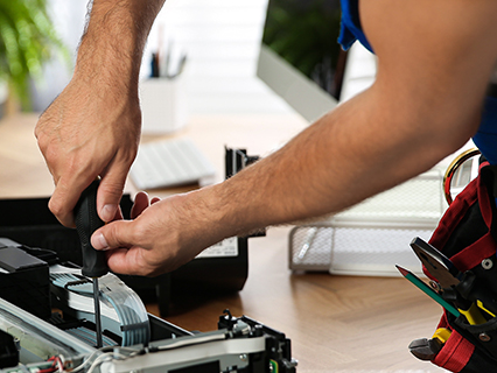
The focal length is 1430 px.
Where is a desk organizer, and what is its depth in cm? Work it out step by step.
Pixel: (371, 232)
Edge pixels: (289, 266), (445, 201)
Apparent size = √((445 - 289)² + (266 - 201)²) = 169 px
Physical size ≈ 21.2 cm
Depth = focal length × physical size / apparent size = 1430 × 21.2 / 169 = 179.4 cm
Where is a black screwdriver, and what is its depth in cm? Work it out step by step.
Pixel: (88, 251)
Edge pixels: (85, 188), (100, 346)
Apparent size = √((100 - 85)² + (346 - 188)²) = 159 px
Physical size ≈ 14.7 cm
Depth = focal length × physical size / apparent size = 1430 × 14.7 / 159 = 132.2 cm
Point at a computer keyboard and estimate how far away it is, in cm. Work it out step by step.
Pixel: (169, 164)
Edge pixels: (130, 170), (211, 162)
Apparent size = √((211 - 130)² + (170 - 162)²) = 81 px
Physical size ≈ 13.3 cm
Depth = focal length × physical size / apparent size = 1430 × 13.3 / 81 = 234.8 cm
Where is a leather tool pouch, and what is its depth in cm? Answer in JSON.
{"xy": [485, 287], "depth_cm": 131.5}
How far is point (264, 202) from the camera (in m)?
1.196
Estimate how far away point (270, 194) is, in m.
1.191
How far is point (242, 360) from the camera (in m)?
1.165
